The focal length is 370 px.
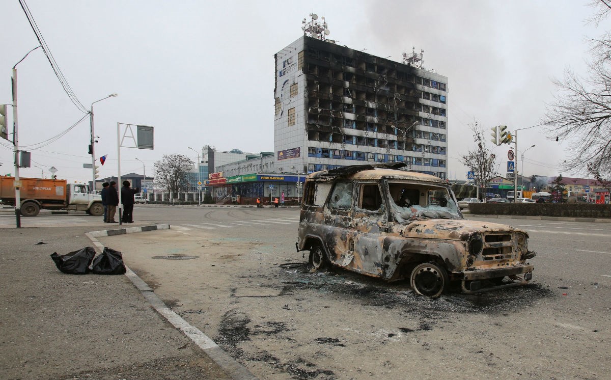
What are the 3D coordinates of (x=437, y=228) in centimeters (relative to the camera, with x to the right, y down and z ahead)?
(167, 49, 462)

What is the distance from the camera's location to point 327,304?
471cm

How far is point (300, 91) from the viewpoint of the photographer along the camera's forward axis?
66812 millimetres

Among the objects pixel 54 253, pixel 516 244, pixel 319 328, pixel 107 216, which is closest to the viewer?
pixel 319 328

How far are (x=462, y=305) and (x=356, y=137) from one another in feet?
230

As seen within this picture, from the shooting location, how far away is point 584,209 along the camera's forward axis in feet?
71.5

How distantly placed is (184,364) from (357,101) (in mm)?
73218

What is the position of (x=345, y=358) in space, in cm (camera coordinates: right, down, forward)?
(34, 142, 308)

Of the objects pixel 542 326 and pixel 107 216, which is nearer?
pixel 542 326

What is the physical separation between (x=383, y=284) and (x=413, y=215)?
1.22 meters

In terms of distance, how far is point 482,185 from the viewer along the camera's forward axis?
40125mm

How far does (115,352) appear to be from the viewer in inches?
121

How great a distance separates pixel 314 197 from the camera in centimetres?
682

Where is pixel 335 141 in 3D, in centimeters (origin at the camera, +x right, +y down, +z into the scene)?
(569, -919, 6988)

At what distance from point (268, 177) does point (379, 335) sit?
51271 mm

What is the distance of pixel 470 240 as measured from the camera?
14.2 ft

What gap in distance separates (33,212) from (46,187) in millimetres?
1866

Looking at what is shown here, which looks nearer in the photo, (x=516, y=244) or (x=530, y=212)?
(x=516, y=244)

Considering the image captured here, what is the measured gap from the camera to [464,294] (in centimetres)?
499

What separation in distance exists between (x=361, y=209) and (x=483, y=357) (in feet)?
9.42

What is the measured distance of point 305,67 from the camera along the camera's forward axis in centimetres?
6619

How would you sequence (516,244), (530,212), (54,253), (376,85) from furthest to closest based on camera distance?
(376,85)
(530,212)
(54,253)
(516,244)

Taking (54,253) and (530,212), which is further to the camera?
(530,212)
